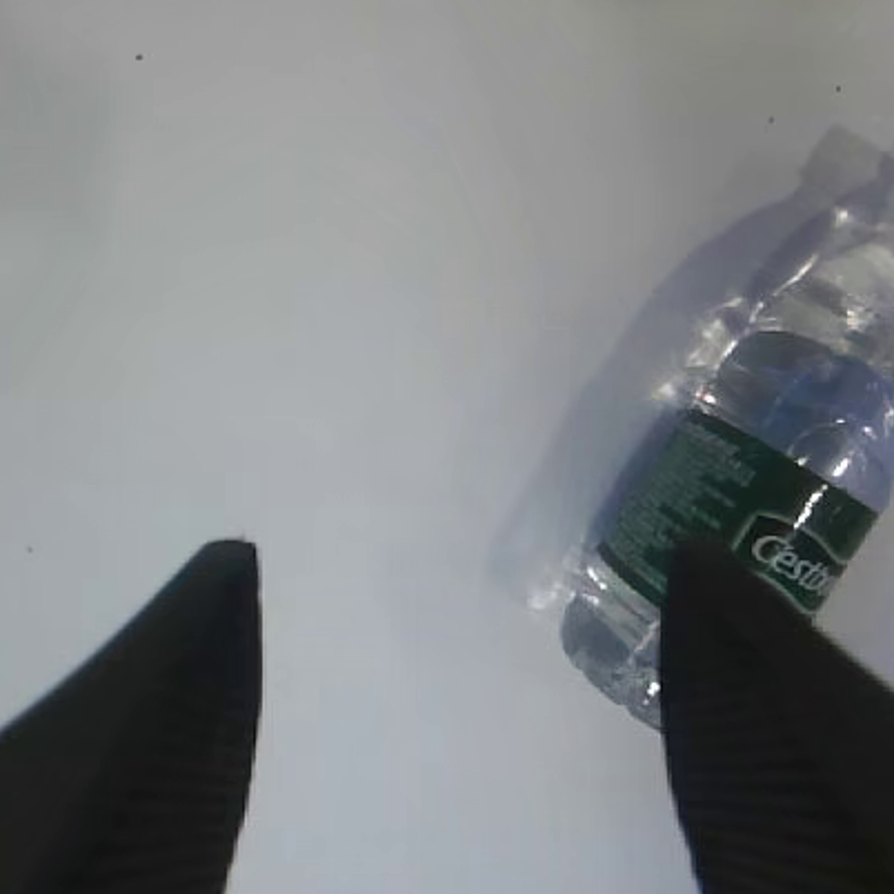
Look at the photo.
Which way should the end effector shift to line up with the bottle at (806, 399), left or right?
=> right
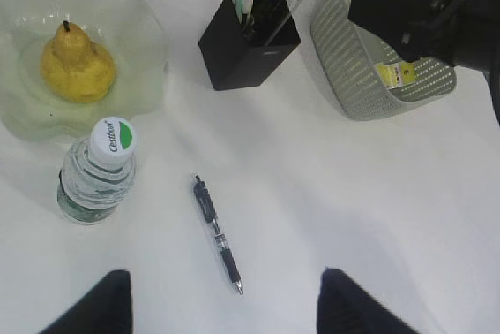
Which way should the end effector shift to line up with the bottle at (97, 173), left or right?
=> left
